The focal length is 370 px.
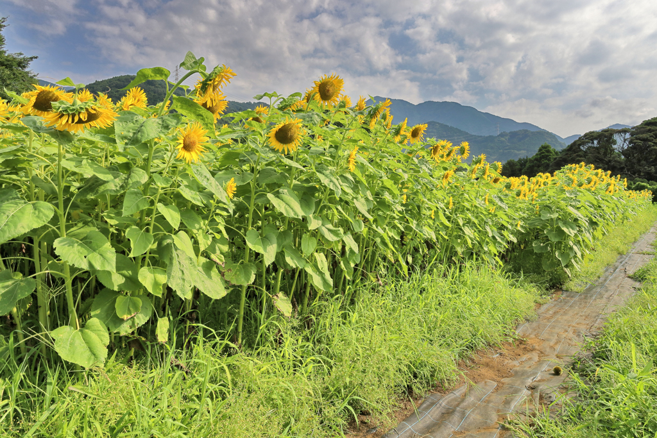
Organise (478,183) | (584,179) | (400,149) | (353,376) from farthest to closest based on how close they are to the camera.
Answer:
(584,179) → (478,183) → (400,149) → (353,376)

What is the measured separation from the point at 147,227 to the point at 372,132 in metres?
1.97

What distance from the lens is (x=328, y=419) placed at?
1.93 m

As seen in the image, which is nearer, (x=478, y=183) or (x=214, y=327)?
(x=214, y=327)

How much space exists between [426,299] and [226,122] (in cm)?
222

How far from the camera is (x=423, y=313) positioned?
9.82ft

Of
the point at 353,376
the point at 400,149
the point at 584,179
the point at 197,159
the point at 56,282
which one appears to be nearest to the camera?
the point at 197,159

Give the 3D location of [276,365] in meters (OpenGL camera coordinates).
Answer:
(-0.28, -0.79, -1.98)

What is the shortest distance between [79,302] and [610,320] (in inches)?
159

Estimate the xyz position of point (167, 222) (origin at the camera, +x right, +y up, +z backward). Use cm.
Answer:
(-73, -2, -166)

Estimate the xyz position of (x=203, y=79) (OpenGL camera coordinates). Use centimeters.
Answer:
(-49, 55, -143)

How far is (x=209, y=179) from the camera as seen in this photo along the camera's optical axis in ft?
4.79

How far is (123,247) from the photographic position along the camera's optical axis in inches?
62.9

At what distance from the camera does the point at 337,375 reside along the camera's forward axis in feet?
7.04

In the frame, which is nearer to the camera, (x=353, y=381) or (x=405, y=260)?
(x=353, y=381)

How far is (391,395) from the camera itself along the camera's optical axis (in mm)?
2256

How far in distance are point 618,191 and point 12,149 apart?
36.3 feet

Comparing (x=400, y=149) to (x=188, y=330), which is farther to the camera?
(x=400, y=149)

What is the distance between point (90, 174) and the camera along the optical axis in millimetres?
1435

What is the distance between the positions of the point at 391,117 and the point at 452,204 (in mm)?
1396

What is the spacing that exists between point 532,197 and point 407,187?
3328mm

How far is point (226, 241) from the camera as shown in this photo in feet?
6.45

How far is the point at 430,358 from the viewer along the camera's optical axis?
2518mm
